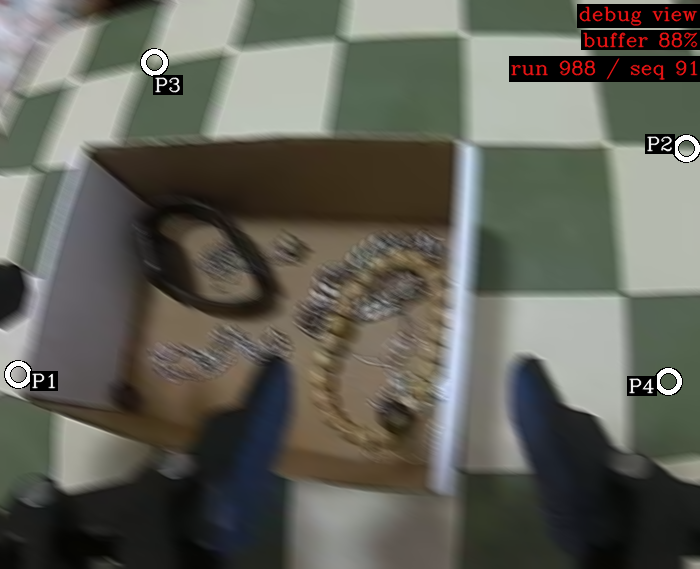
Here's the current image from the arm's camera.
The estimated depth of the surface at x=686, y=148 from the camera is 8.5 inches.
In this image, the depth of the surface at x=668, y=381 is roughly 7.5 inches.
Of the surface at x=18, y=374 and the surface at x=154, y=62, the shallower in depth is the surface at x=18, y=374.
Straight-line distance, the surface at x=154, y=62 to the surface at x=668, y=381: 14.8 inches.
